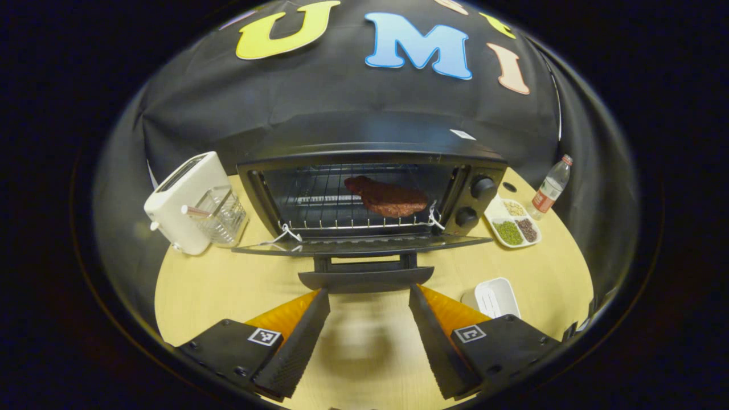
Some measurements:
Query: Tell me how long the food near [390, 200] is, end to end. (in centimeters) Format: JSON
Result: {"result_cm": 11.3}
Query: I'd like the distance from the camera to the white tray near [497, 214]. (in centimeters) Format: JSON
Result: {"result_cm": 32.0}
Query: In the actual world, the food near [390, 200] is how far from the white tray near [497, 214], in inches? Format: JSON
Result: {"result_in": 10.4}
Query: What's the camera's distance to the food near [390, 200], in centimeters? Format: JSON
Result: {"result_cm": 24.7}
